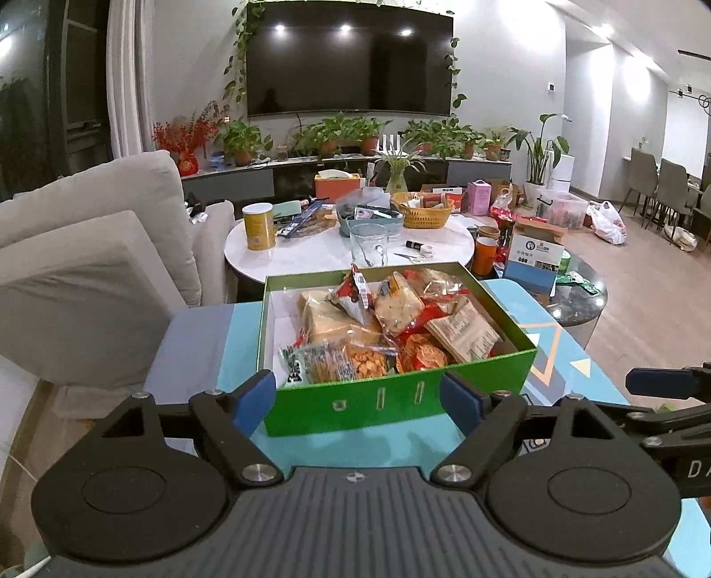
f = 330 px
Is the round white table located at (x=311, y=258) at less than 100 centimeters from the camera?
yes
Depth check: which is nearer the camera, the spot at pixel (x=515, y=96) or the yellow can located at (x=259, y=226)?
the yellow can located at (x=259, y=226)
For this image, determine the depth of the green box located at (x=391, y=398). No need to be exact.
approx. 29 centimeters
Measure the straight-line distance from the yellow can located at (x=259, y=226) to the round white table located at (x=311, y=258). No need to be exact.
approx. 18 centimeters
